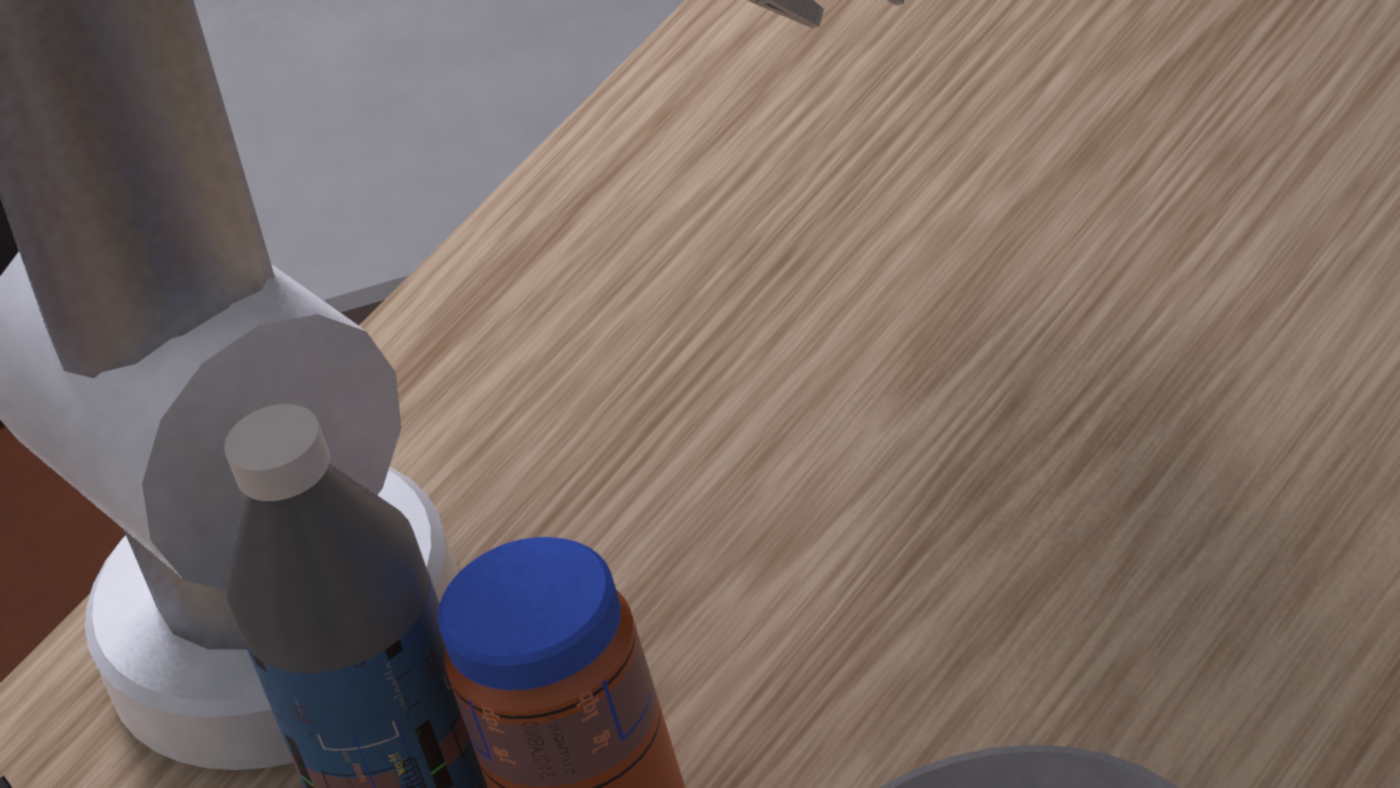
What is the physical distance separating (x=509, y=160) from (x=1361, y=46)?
1.873 ft

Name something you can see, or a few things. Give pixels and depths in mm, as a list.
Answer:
- bottle (339, 617): 1127 mm

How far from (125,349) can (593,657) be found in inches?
7.39

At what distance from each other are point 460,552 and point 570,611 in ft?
0.696

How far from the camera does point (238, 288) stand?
1.183 meters

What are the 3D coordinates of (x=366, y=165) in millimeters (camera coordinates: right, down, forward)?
(-175, -120, 1908)

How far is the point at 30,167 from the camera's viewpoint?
113.4 cm

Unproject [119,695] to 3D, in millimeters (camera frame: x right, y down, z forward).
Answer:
(-203, 105, 1269)

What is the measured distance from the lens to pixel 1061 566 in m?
1.260

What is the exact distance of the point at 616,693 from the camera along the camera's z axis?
1.133 meters

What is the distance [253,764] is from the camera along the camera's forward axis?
49.60 inches

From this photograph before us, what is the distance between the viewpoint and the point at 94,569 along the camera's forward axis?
2425 millimetres

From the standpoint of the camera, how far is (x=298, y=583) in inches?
44.24

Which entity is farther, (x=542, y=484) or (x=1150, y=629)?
(x=542, y=484)

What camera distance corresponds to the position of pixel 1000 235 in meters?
1.402

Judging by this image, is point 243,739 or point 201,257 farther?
point 243,739

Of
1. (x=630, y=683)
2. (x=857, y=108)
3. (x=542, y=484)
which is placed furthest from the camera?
(x=857, y=108)

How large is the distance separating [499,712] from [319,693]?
61 millimetres
